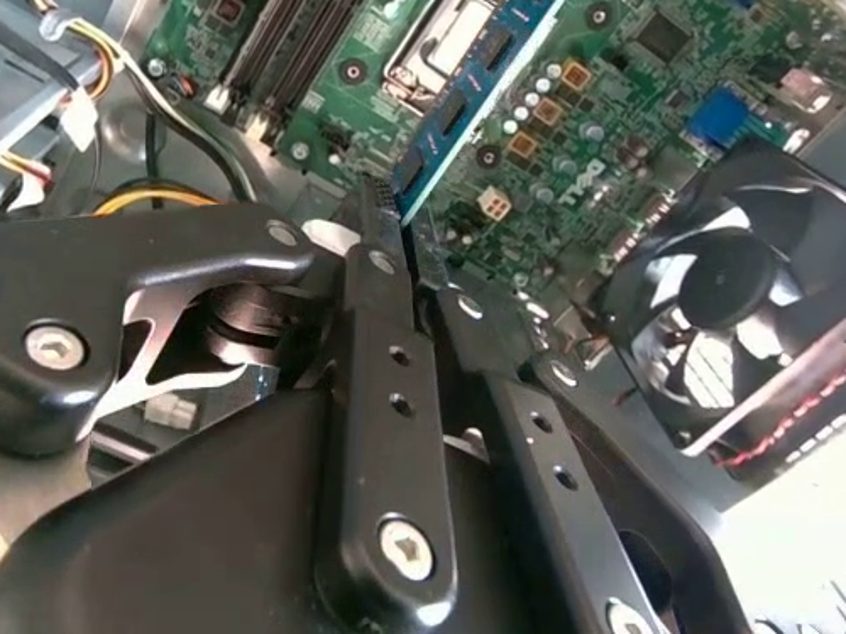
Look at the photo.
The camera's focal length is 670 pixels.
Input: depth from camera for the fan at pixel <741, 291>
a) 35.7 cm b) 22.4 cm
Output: b
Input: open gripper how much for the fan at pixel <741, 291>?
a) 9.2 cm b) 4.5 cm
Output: a
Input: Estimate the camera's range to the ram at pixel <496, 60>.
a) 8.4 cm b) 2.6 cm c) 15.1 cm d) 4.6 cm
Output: c
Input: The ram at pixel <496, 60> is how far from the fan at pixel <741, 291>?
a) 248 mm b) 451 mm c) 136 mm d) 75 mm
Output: c
